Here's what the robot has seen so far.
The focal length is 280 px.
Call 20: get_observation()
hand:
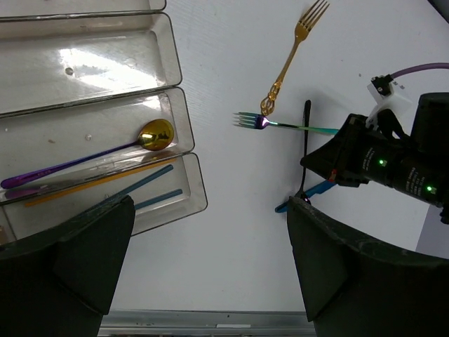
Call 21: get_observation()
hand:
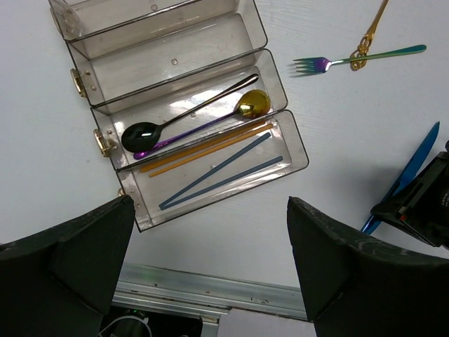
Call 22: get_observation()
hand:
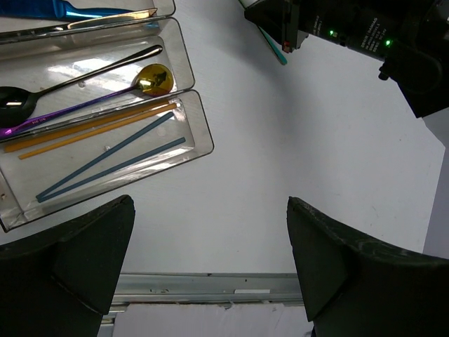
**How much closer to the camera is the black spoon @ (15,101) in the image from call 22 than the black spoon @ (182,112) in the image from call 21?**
0.114m

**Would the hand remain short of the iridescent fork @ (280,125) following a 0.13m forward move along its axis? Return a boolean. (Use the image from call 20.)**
True

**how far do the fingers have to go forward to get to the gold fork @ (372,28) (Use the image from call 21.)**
About 0.339m

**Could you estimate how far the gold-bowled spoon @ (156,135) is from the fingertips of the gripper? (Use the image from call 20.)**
About 0.236m

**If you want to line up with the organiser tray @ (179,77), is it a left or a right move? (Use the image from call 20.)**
Left

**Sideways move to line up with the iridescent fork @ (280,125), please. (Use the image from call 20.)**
Right 0.106m

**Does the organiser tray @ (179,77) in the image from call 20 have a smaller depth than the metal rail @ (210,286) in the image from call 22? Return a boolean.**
True

